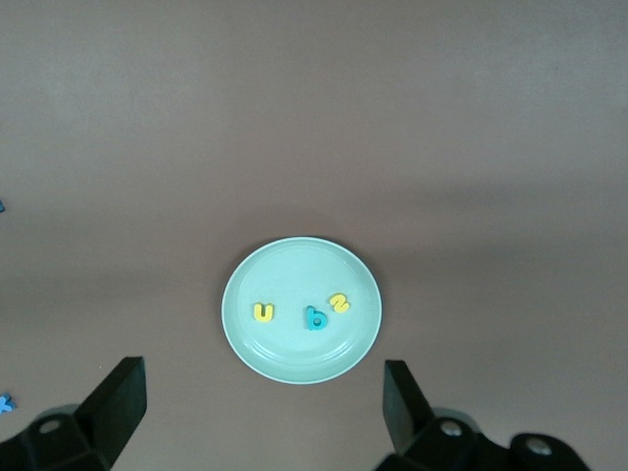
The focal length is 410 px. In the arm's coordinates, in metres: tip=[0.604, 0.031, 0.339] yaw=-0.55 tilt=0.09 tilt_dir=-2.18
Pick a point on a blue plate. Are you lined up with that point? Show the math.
Blue plate: pixel (307, 345)
Where the gripper would land: (284, 213)
Gap right in the picture ≈ 0.027 m
Gap up in the picture ≈ -0.177 m
Picture right, in the arm's axes = (cos(yaw), sin(yaw)) = (cos(-0.55), sin(-0.55)) = (0.853, -0.523)
Picture up, in the arm's axes = (-sin(yaw), cos(yaw)) = (0.523, 0.853)
Move = gap right · picture right + gap up · picture up = 0.027 · (0.853, -0.523) + (-0.177) · (0.523, 0.853) = (-0.070, -0.165) m
Target = tip + move = (0.604, 0.031) + (-0.070, -0.165) = (0.534, -0.134) m
Distance to move = √((-0.070)² + (-0.165)²) = 0.179 m
Lined up (within 0.02 m)? 0.179 ≥ 0.02, so no
